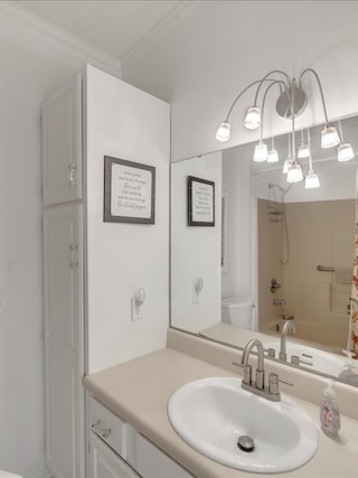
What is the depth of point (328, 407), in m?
0.851
